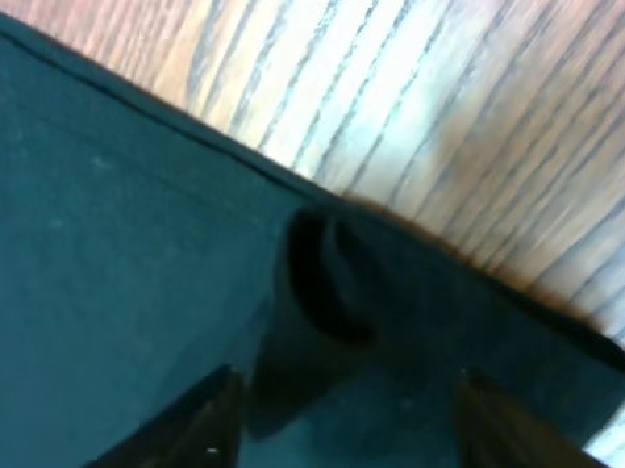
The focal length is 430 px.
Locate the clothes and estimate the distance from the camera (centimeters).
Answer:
[86, 247], 16.3 centimeters

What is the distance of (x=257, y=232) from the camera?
5.40 inches

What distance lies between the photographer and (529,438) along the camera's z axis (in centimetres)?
5.9

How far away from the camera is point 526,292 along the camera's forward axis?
0.12 meters

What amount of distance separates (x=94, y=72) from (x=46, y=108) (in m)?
0.02

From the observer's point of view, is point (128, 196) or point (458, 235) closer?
point (458, 235)

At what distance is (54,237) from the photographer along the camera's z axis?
16.7 centimetres

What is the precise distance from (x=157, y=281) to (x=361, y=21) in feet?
0.36

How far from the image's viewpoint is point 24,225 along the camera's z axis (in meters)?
0.17

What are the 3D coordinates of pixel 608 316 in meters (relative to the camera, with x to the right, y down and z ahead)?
(0.082, 0.023, 0.111)

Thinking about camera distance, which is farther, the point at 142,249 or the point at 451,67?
the point at 142,249

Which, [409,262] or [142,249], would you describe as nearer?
[409,262]

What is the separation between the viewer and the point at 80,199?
159 mm

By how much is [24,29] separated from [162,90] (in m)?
0.06

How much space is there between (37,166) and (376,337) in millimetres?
135

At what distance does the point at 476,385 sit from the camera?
7.8 centimetres

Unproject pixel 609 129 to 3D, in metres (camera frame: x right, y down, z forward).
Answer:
(0.075, -0.026, 0.101)

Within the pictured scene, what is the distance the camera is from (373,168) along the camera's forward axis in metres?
0.12
